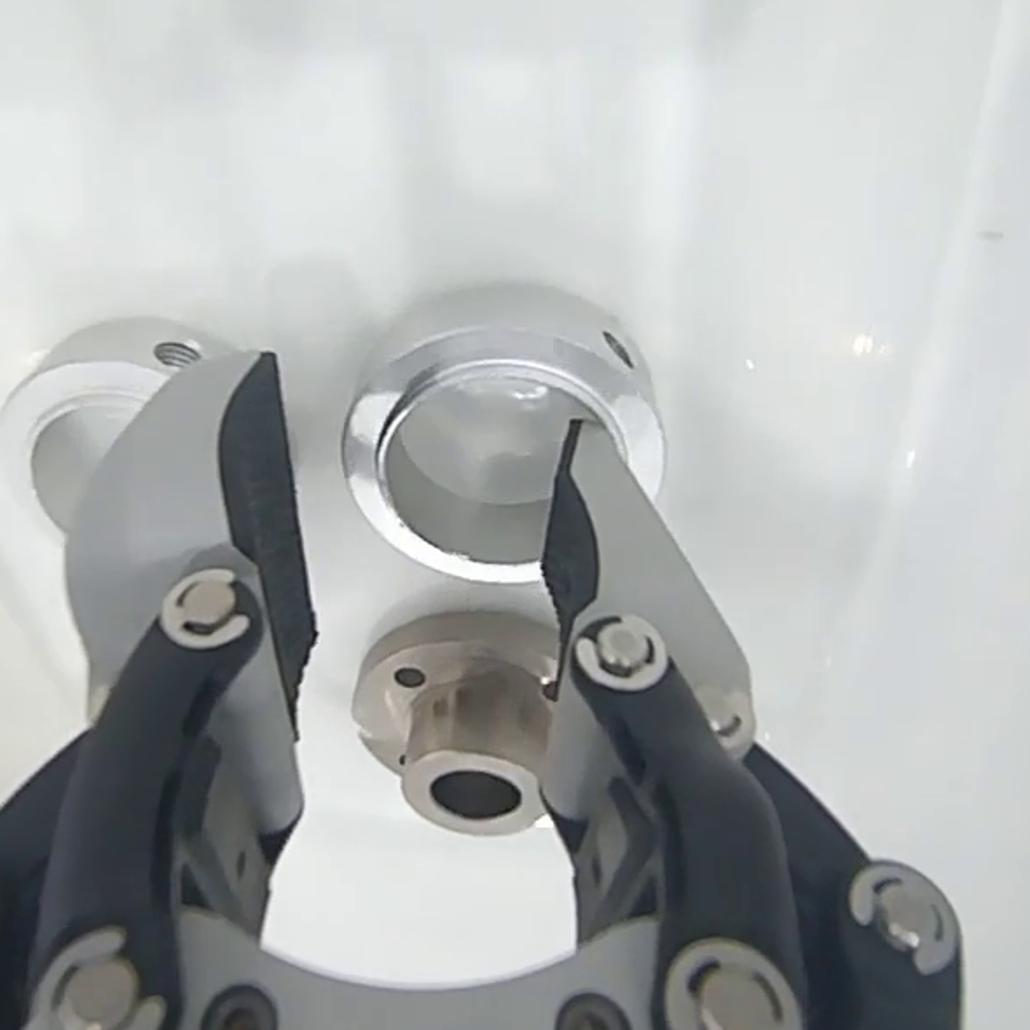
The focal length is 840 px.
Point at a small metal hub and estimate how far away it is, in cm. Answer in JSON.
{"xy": [460, 732], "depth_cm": 16.0}
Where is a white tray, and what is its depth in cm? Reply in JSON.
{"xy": [446, 37], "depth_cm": 10.7}
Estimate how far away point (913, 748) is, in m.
0.172
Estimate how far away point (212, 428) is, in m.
0.108
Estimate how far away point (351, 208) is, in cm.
12.2
